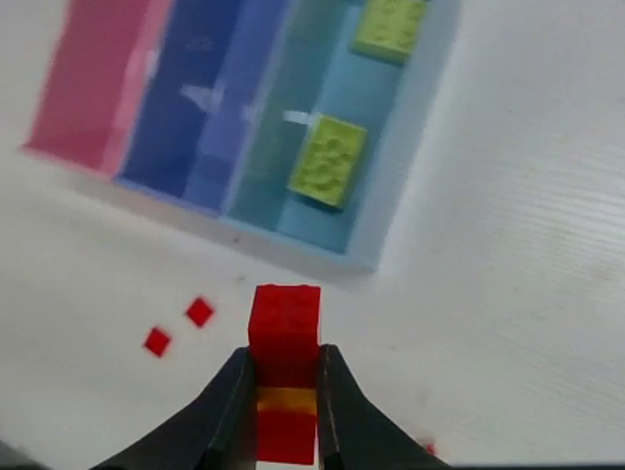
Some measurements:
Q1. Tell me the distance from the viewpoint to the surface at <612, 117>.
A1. around 331mm

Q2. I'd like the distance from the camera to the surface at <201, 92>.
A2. around 394mm

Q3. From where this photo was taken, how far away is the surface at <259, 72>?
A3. around 400mm

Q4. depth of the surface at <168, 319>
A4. around 403mm

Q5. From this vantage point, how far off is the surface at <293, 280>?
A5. around 378mm

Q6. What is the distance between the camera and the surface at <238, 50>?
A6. around 407mm

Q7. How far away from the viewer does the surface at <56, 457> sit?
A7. around 420mm

